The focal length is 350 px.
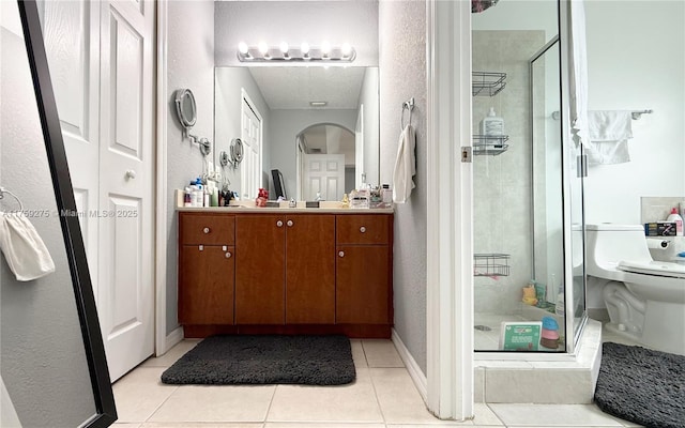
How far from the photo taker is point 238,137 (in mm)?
2682

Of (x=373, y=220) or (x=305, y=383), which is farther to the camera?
(x=373, y=220)

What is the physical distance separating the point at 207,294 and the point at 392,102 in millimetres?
1635

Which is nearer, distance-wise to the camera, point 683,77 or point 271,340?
point 271,340

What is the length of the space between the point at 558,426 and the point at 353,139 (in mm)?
2105

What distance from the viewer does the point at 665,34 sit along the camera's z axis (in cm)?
258

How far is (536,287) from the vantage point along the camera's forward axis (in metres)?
1.85

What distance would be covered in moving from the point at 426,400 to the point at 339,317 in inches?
34.7

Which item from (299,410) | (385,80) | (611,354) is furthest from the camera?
(385,80)

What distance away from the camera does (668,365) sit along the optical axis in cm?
168

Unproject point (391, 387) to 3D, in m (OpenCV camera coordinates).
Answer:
(0.21, 0.75, 1.51)

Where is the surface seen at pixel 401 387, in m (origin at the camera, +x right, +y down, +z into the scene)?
(0.26, 0.75, 1.51)

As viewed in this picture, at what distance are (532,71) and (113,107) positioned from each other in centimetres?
210

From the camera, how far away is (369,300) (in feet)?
7.06

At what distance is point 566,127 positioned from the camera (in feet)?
5.59

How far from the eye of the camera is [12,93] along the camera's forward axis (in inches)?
38.8

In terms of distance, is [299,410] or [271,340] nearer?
[299,410]

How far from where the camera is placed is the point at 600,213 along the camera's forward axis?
257cm

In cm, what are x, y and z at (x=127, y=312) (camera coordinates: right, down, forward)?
(-101, 46, 165)

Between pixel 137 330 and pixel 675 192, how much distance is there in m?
3.57

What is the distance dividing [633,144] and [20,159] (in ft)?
11.3

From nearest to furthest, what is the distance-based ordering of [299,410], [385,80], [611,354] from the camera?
1. [299,410]
2. [611,354]
3. [385,80]

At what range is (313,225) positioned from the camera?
2154 mm
